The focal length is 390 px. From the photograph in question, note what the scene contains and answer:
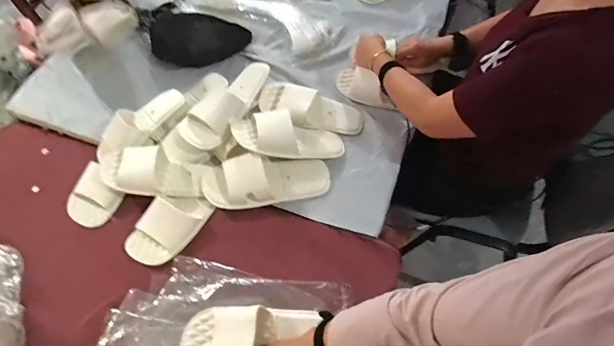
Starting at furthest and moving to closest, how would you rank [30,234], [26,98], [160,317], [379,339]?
[26,98]
[30,234]
[160,317]
[379,339]

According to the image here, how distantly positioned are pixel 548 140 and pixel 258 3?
0.808 m

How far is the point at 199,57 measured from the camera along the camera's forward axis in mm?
1017

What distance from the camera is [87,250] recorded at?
2.482 ft

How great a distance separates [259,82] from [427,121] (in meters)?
0.383

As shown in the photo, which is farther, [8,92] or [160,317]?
[8,92]

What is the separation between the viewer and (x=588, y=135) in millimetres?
884

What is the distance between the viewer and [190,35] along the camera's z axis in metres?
0.996

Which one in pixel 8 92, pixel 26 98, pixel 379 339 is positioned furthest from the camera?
pixel 8 92

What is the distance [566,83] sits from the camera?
791 mm

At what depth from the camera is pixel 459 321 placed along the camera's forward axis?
350 mm

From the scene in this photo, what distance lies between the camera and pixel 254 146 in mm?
792

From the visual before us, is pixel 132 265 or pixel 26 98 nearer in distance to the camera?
pixel 132 265

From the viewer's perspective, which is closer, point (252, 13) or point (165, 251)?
point (165, 251)

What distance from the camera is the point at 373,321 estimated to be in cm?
44.4

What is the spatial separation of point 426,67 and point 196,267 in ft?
2.402

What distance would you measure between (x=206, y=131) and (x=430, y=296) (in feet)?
1.908

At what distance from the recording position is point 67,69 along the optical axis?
0.976 metres

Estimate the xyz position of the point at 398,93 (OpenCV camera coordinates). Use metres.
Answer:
(0.189, -0.165, 0.806)

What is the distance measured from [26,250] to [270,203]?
1.582ft

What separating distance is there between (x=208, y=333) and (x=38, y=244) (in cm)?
39.2

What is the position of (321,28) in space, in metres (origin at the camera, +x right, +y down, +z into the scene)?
(0.039, -0.377, 1.011)

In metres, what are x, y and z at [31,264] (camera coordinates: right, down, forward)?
(-0.526, 0.175, 0.740)
